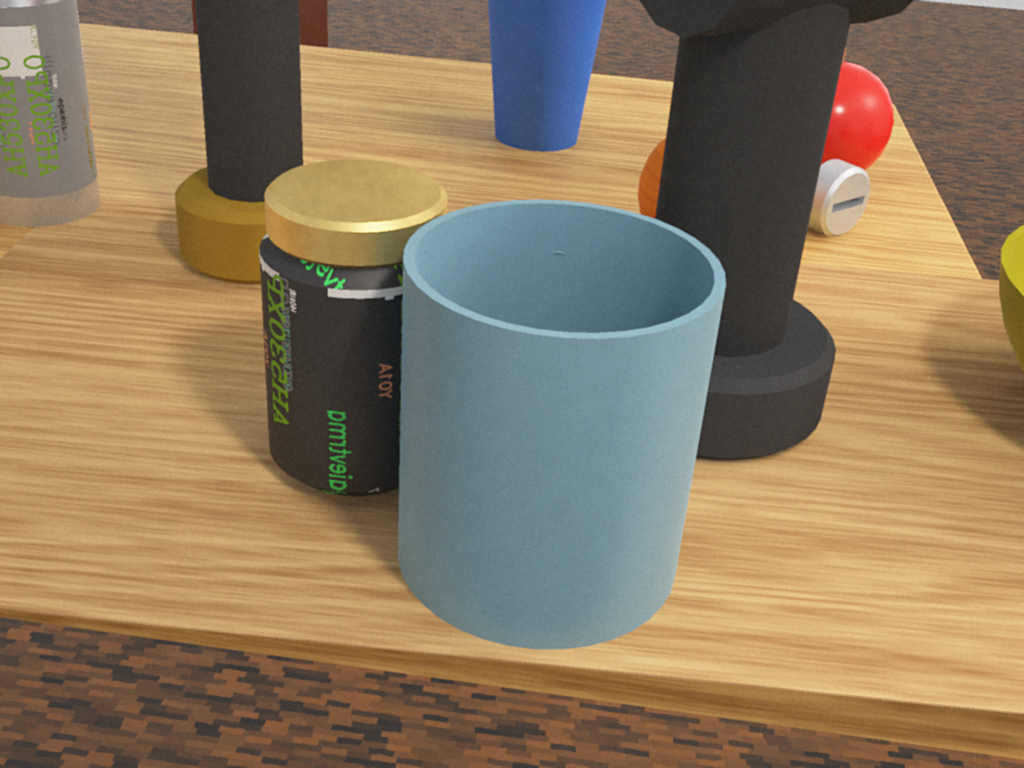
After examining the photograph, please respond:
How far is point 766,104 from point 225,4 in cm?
23.1

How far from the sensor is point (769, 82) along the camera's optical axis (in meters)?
0.379

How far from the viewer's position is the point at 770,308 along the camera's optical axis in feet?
1.393

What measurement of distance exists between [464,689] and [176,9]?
3088mm

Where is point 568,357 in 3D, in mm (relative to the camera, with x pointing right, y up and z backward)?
(14, 7, -294)

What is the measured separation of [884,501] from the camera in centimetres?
41.9

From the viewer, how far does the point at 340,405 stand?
376 mm

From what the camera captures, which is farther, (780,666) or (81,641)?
(81,641)

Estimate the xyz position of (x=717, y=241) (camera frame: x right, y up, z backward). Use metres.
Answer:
(0.071, 0.049, -0.409)

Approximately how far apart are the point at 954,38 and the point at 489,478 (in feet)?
14.102

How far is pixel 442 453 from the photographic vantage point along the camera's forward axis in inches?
12.75

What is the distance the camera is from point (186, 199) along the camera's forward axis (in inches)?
20.71

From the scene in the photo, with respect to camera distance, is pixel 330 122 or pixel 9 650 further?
pixel 9 650

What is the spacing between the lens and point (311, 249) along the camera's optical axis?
35.3cm

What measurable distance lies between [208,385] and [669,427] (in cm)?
21.2

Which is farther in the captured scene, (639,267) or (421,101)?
(421,101)

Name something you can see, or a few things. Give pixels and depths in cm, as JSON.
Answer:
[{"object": "mug", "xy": [549, 418], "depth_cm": 30.3}]

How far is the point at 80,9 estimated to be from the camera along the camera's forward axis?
3727 mm
